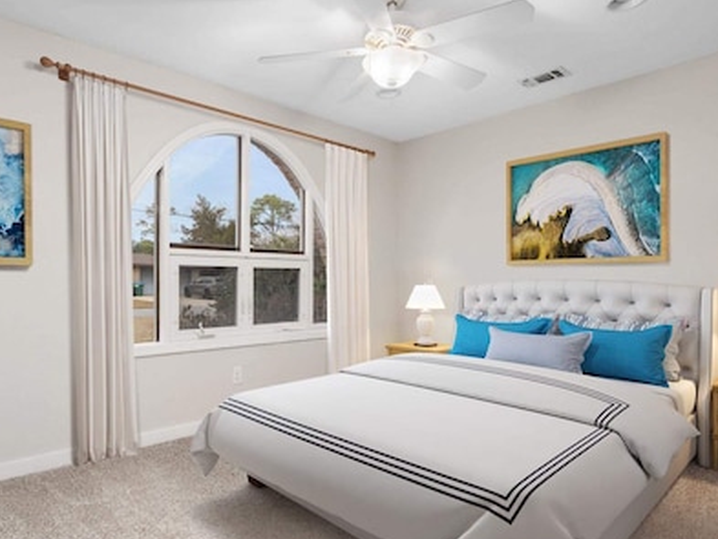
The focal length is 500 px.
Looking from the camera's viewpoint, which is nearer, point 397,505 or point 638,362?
point 397,505

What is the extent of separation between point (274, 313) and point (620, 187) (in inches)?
112

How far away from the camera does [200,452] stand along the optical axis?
8.20 feet

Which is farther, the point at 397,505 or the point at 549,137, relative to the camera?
the point at 549,137

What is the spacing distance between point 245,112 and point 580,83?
2.51m

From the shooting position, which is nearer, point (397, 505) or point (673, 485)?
point (397, 505)

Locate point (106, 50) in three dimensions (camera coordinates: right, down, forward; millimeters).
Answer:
(-1642, -1412, 3111)

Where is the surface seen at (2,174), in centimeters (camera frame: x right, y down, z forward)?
(-203, -54, 267)

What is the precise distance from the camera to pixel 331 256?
14.4 feet

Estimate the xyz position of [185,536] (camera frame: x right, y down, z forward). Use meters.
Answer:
(-0.78, 1.19, 2.13)

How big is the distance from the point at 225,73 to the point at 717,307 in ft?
11.9

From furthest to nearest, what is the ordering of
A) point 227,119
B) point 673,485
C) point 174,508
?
1. point 227,119
2. point 673,485
3. point 174,508

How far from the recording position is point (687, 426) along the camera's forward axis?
2513 mm

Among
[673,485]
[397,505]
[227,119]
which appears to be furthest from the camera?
[227,119]

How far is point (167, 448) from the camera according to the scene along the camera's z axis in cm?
324

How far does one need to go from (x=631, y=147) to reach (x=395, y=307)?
2.49 m

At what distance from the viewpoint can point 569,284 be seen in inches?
154

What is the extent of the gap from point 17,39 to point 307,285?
2722 mm

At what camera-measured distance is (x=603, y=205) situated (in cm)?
387

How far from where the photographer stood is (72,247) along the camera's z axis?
9.64 ft

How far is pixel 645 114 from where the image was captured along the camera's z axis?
3.68 metres

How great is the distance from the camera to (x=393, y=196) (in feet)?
17.1

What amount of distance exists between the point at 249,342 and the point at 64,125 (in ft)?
6.59
